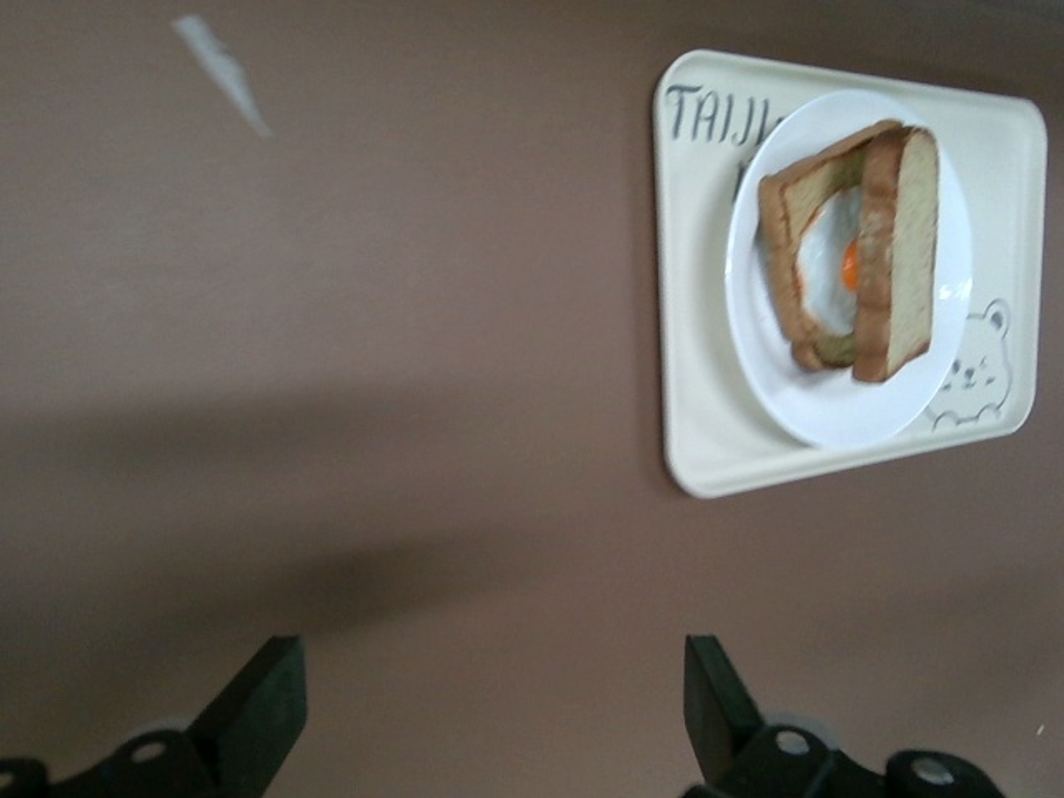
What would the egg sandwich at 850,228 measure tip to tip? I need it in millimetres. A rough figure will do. 140 mm
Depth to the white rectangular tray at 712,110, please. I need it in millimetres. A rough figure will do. 386 mm
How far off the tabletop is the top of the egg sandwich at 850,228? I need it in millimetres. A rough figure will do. 83 mm
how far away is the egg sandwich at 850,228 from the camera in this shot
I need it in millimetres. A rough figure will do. 387 mm
